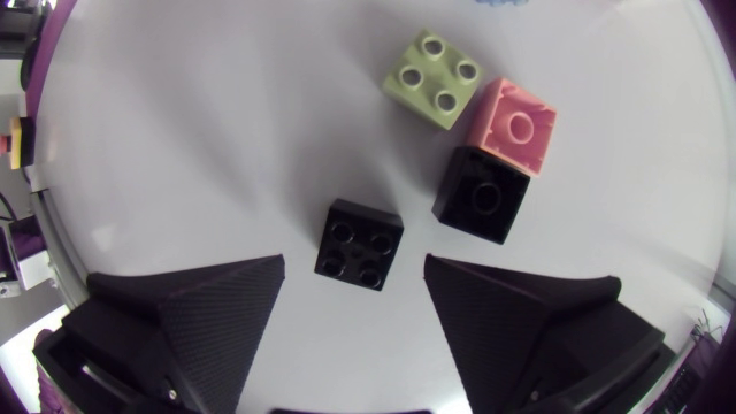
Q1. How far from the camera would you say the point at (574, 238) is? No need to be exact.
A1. About 11cm.

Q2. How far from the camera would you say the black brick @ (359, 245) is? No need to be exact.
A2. About 11cm.

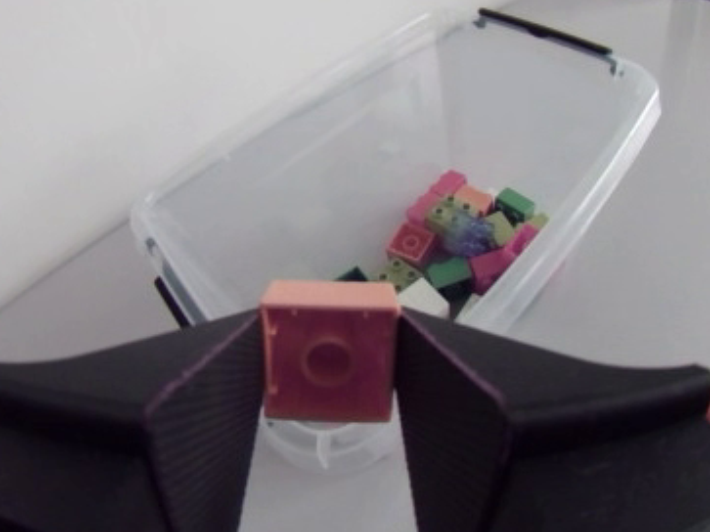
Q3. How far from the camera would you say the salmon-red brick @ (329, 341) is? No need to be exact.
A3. About 10cm.

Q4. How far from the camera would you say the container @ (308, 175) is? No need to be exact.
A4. About 30cm.

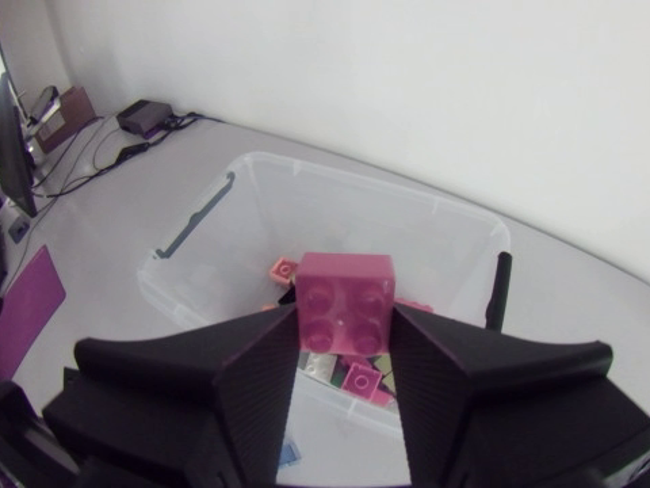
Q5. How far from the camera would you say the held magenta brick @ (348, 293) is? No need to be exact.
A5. About 10cm.

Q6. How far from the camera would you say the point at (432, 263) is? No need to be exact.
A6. About 30cm.

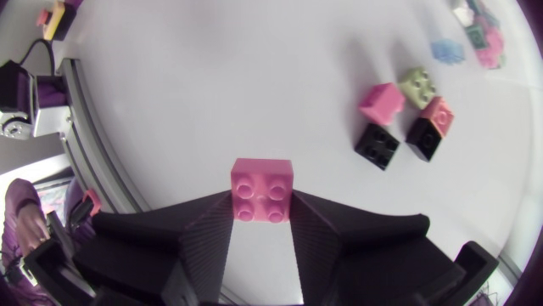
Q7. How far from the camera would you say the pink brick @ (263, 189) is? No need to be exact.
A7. About 9cm.

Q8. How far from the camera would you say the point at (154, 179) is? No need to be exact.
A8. About 20cm.

